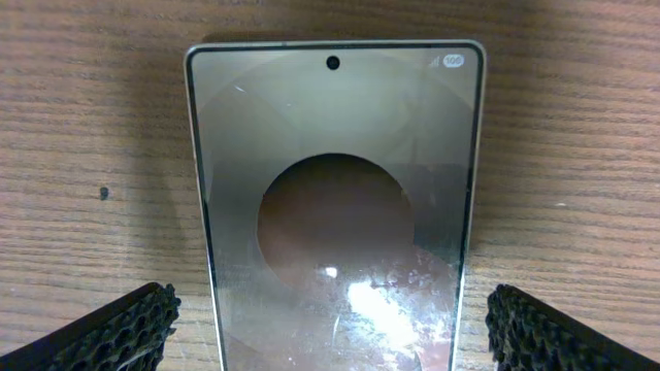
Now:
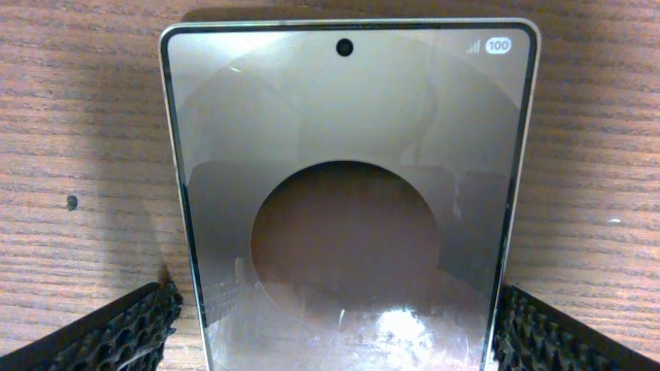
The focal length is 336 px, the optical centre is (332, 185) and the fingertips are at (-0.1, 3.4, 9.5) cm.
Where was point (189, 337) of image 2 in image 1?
[201, 313]
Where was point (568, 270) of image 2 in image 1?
[526, 248]
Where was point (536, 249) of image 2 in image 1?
[497, 230]
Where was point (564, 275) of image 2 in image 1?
[522, 253]
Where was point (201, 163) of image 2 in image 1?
[217, 159]
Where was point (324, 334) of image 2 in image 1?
[319, 303]
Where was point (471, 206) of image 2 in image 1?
[438, 191]
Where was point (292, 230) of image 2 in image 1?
[291, 213]
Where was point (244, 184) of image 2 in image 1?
[252, 175]
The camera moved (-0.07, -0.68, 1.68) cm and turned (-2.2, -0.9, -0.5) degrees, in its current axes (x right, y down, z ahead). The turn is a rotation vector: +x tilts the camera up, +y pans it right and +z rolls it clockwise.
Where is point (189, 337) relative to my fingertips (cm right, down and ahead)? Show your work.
In image 1: (201, 313)
Lens distortion: small
Without the rotation = (201, 313) rotated by (2.2, 0.9, 0.5) degrees = (208, 297)
Shift in y = 297 − 337 = -40 px
Pixels from centre = 297 − 185 = 112 px
Depth = (focal length × move down − pixels from centre × move ahead) / shift = (336 × (-0.68) − 112 × 1.68) / (-40) = (-228.48 − 188.16) / (-40) = -416.64 / (-40) = 10.4 cm
Right of the camera = (x − centre x) × depth / focal length = (189 − 332) × 10.4 / 336 = -4.4 cm
Down from the camera = (y − centre y) × depth / focal length = (337 − 185) × 10.4 / 336 = 4.7 cm
From the fingertips = (right, down, depth) − fingertips = (-4.4, 4.7, 10.4) − (-0.1, 3.4, 9.5) = (-4.3, 1.3, 0.9) cm
Would the fingertips close on that exact spot? maybe
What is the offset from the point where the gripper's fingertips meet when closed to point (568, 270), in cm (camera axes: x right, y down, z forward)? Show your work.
In image 1: (526, 248)
Lens distortion: small
Without the rotation = (526, 248) rotated by (2.2, 0.9, 0.5) degrees = (531, 237)
Shift in x = 531 − 568 = -37 px
Pixels from centre = 531 − 332 = 199 px
Depth = (focal length × move right − pixels from centre × move ahead) / shift = (336 × (-0.07) − 199 × 1.68) / (-37) = (-23.52 − 334.32) / (-37) = -357.84 / (-37) = 9.7 cm
Right of the camera = (x − centre x) × depth / focal length = (568 − 332) × 9.7 / 336 = 6.8 cm
Down from the camera = (y − centre y) × depth / focal length = (270 − 185) × 9.7 / 336 = 2.5 cm
From the fingertips = (right, down, depth) − fingertips = (6.8, 2.5, 9.7) − (-0.1, 3.4, 9.5) = (6.9, -0.9, 0.2) cm
Would the fingertips close on that exact spot? no
